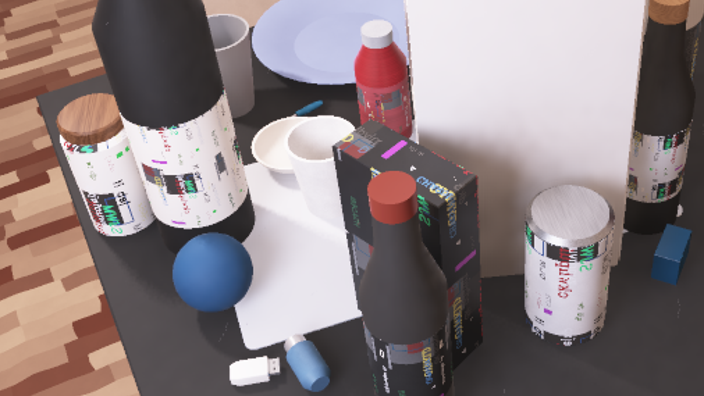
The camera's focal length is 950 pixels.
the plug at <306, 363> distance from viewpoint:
75 cm
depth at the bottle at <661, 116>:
75 cm
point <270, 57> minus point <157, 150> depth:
28 cm
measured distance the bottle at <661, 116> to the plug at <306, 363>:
34 cm
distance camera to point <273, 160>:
96 cm
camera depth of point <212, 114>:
79 cm
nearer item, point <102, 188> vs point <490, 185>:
point <490, 185>
